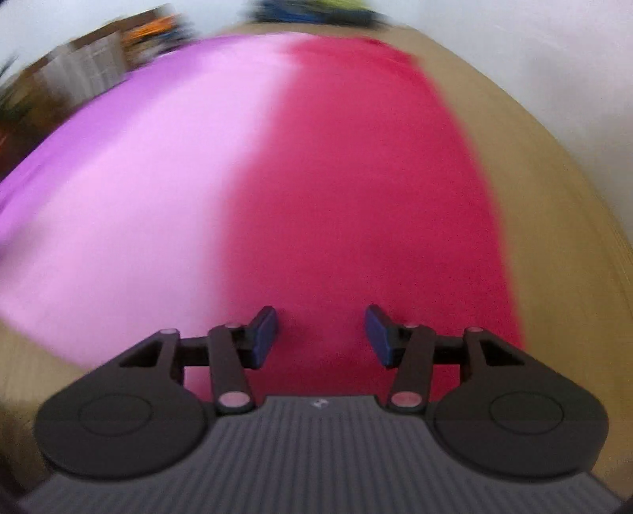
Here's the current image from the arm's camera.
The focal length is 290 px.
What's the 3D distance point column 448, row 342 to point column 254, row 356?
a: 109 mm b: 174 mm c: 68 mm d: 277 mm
c
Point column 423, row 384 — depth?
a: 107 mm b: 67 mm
b
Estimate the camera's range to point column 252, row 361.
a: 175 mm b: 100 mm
b
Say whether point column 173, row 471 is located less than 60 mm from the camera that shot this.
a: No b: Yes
b
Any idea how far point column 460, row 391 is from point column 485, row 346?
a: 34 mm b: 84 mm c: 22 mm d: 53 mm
a
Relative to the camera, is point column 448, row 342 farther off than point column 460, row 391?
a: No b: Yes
b
